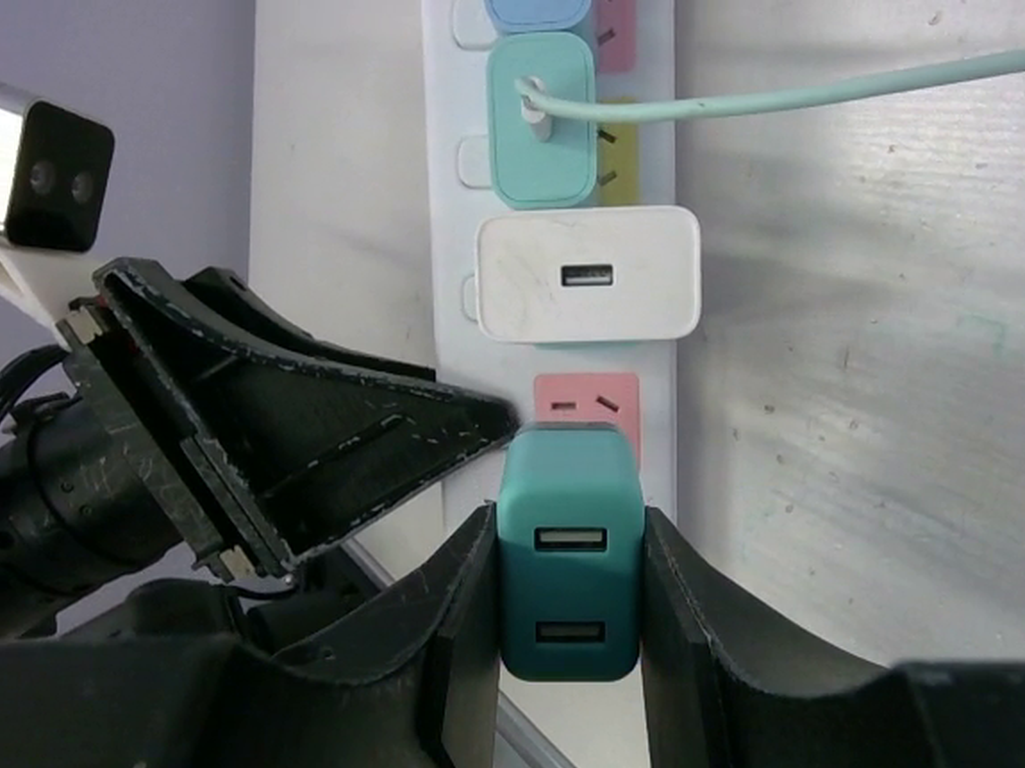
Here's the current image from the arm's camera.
To grasp the white charger at x=570, y=275, the gripper must open about 3.1 centimetres.
End to end, the white charger at x=570, y=275 spans about 5.3 centimetres.
The white charger at x=570, y=275 and the teal two-port plug at x=570, y=500 differ in depth, and the closer of them is the teal two-port plug.
From the viewpoint of this photo, the power strip at x=590, y=379 is 21.8 centimetres away.
